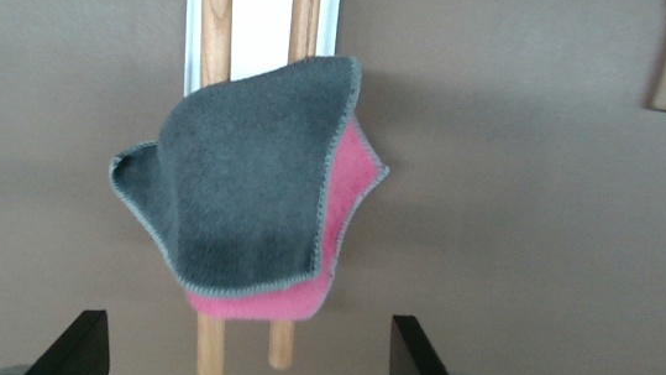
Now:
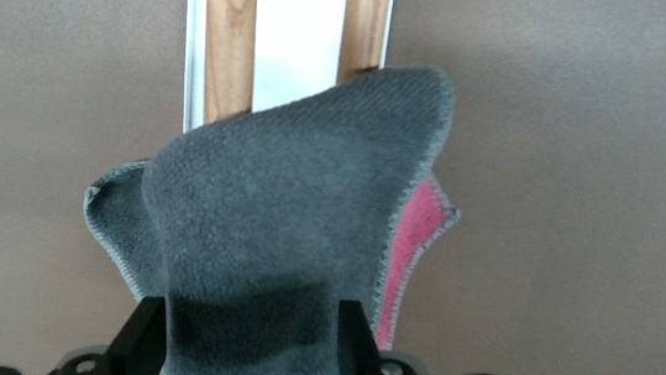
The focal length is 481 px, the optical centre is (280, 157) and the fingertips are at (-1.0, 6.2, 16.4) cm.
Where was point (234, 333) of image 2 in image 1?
[220, 226]
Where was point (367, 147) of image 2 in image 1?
[304, 104]
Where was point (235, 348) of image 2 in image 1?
[220, 235]
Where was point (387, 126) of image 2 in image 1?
[315, 91]
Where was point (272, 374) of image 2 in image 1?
[246, 257]
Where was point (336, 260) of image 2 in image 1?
[288, 183]
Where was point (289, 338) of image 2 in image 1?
[257, 233]
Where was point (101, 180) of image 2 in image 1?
[122, 154]
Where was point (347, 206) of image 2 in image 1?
[294, 145]
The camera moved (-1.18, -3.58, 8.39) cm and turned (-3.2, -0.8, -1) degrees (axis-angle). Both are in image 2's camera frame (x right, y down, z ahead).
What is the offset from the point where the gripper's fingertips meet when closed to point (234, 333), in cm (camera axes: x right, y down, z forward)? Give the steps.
Same point in image 1: (220, 226)
Lens distortion: small
Corrected for the turn = (220, 226) rotated by (3.2, 0.8, 1) degrees = (226, 198)
Parallax in y = 198 - 333 = -135 px
Pixels from centre = 198 - 157 = 41 px
Depth = (focal length * move down - pixels from centre * move ahead) / parallax = (481 * (-3.58) - 41 * 8.39) / (-135) = (-1721.98 - 343.99) / (-135) = -2065.97 / (-135) = 15.3 cm
Right of the camera = (x - centre x) * depth / focal length = (234 - 280) * 15.3 / 481 = -1.5 cm
Down from the camera = (y - centre y) * depth / focal length = (333 - 157) * 15.3 / 481 = 5.6 cm
From the fingertips = (right, down, depth) - fingertips = (-1.5, 5.6, 15.3) - (-1.0, 6.2, 16.4) = (-0.5, -0.6, -1.1) cm
Would closing now pinch that exact spot? yes
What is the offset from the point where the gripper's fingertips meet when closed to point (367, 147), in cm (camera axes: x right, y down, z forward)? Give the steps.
Same point in image 1: (304, 104)
Lens distortion: small
Corrected for the turn = (304, 104) rotated by (3.2, 0.8, 1) degrees = (312, 77)
Parallax in y = 77 - 147 = -70 px
Pixels from centre = 77 - 157 = -80 px
Depth = (focal length * move down - pixels from centre * move ahead) / parallax = (481 * (-3.58) - (-80) * 8.39) / (-70) = (-1721.98 - (-671.2)) / (-70) = -1050.78 / (-70) = 15.0 cm
Right of the camera = (x - centre x) * depth / focal length = (367 - 280) * 15.0 / 481 = 2.7 cm
Down from the camera = (y - centre y) * depth / focal length = (147 - 157) * 15.0 / 481 = -0.3 cm
From the fingertips = (right, down, depth) - fingertips = (2.7, -0.3, 15.0) - (-1.0, 6.2, 16.4) = (3.7, -6.5, -1.4) cm
Would closing now pinch that exact spot? no
